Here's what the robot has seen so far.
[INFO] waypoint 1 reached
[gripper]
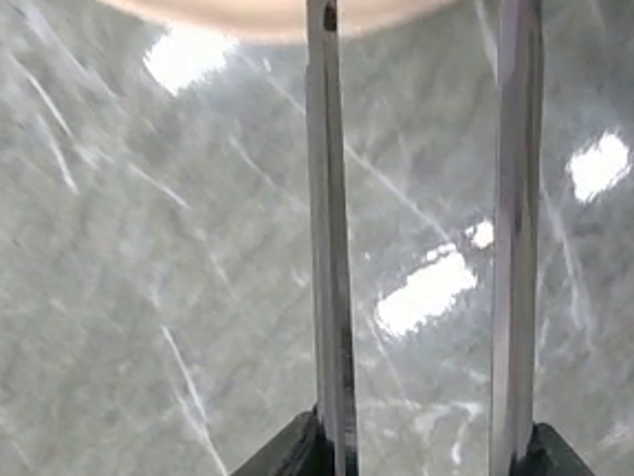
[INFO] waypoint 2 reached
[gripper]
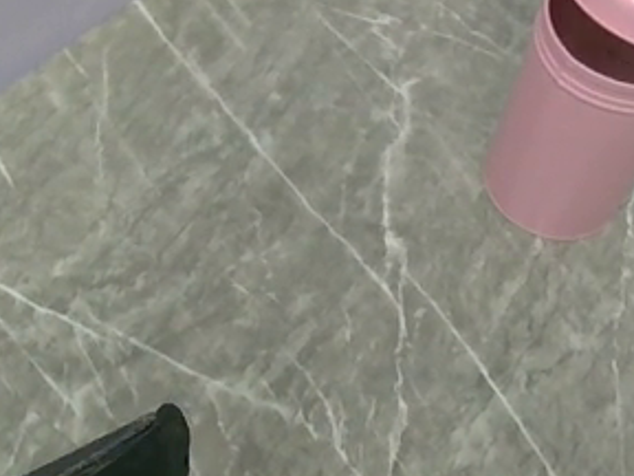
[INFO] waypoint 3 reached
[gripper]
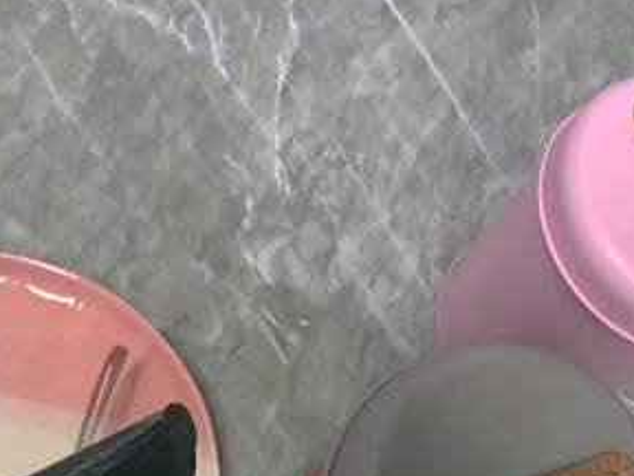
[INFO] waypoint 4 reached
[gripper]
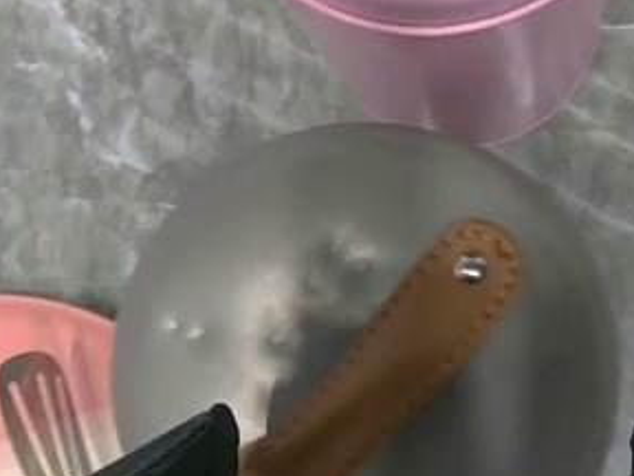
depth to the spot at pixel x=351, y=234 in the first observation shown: 27 centimetres.
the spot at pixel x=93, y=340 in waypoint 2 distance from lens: 54 centimetres.
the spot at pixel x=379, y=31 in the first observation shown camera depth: 25 centimetres.
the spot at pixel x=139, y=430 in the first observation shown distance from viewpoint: 30 centimetres.
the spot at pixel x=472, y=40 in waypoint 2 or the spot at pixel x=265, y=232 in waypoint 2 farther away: The spot at pixel x=472, y=40 in waypoint 2.
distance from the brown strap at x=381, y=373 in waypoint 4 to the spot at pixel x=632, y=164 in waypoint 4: 20 centimetres.
